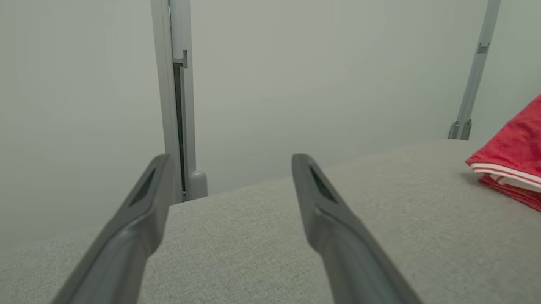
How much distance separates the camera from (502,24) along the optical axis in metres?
1.069

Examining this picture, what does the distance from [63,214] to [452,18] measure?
1.165 meters

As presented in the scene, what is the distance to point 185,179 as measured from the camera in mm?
667

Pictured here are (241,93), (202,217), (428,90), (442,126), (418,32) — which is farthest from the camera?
(442,126)

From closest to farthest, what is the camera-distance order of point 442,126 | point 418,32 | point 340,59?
point 340,59 < point 418,32 < point 442,126

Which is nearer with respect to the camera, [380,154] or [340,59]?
[380,154]

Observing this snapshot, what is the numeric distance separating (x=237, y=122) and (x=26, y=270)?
1.616ft

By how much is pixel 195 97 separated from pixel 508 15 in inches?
44.45

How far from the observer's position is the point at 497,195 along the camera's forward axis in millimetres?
392

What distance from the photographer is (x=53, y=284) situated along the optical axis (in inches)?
8.50

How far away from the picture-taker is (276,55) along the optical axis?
2.189 ft

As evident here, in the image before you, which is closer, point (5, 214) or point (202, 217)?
point (202, 217)

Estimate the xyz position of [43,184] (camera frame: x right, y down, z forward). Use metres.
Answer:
(-0.417, 0.060, 0.505)

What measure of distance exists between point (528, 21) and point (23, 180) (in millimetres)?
1504

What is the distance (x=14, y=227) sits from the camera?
50.2cm

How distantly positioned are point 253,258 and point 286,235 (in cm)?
4.3

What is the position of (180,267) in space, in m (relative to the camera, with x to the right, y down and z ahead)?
(-0.073, 0.094, 0.239)

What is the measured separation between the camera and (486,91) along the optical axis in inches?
45.52

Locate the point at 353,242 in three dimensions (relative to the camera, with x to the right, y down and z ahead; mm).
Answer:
(20, 22, 75)

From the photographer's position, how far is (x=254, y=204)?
343 mm

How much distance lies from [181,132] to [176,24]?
0.221m

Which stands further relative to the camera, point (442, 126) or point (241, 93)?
point (442, 126)

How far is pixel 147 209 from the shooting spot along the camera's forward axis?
0.077 metres
